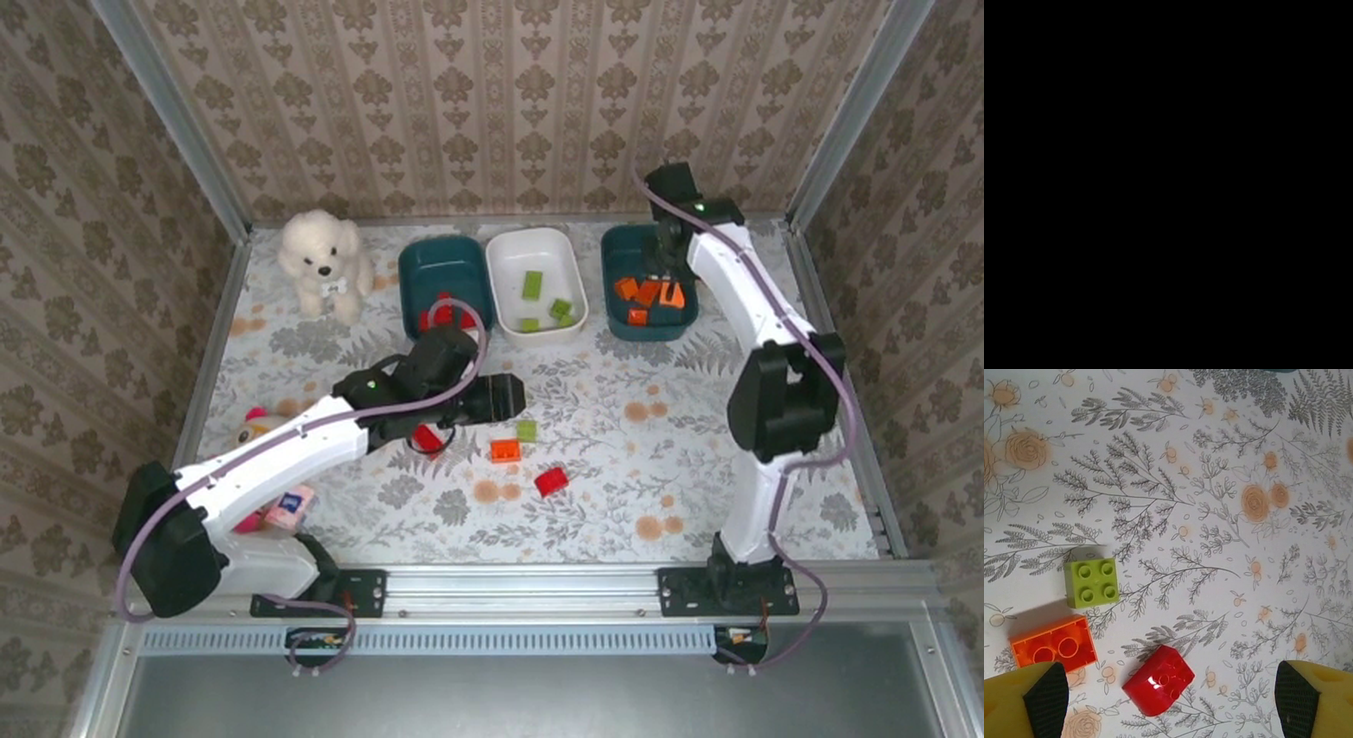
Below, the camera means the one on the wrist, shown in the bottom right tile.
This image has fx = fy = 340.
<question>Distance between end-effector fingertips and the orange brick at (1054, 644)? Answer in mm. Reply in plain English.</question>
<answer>Estimated at 140 millimeters.</answer>
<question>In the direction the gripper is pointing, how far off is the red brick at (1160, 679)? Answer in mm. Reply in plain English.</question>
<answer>Estimated 115 millimeters.</answer>
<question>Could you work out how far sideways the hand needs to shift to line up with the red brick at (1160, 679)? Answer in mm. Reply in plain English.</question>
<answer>Should be 6 millimeters to the left.</answer>
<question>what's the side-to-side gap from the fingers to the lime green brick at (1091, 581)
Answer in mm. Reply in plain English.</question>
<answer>That's 52 millimeters to the left.</answer>
